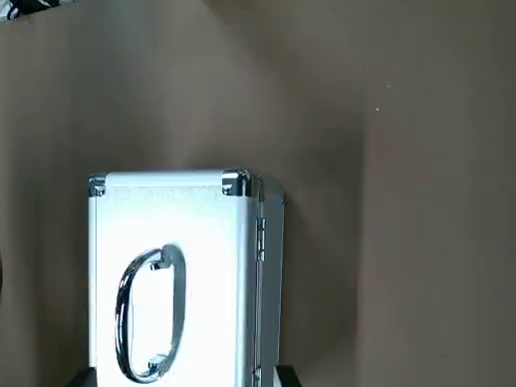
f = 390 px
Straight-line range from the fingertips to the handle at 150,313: 18 cm.
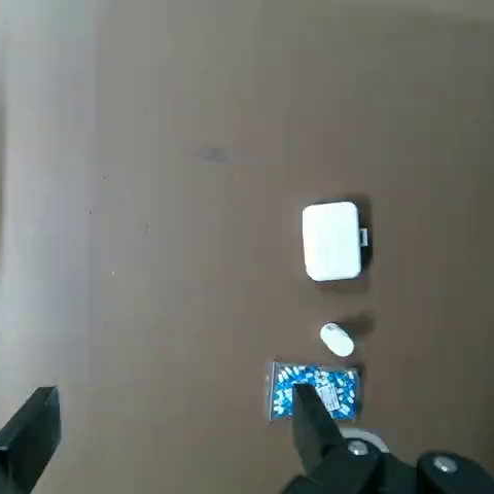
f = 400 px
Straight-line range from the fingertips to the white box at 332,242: 44 cm.
